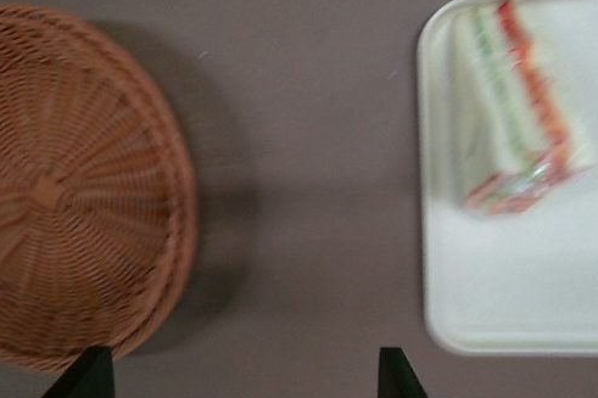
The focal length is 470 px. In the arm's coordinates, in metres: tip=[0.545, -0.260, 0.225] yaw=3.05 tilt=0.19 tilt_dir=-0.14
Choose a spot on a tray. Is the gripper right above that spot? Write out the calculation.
Tray: at (549, 295)
Spot straight below the gripper: (321, 224)
Error right in the image ≈ 0.174 m
Error up in the image ≈ -0.050 m
Image right, in the arm's axes = (cos(yaw), sin(yaw)) = (cos(3.05), sin(3.05)) = (-0.996, 0.091)
Image up, in the arm's axes = (-sin(yaw), cos(yaw)) = (-0.091, -0.996)
Move = error right × image right + error up × image up = 0.174 × (-0.996, 0.091) + (-0.050) × (-0.091, -0.996) = (-0.169, 0.066) m
New position = tip + move = (0.545, -0.260) + (-0.169, 0.066) = (0.376, -0.194) m
Distance to move = √((-0.169)² + 0.066²) = 0.181 m
Lined up (within 0.02 m)? 0.181 ≥ 0.02, so no
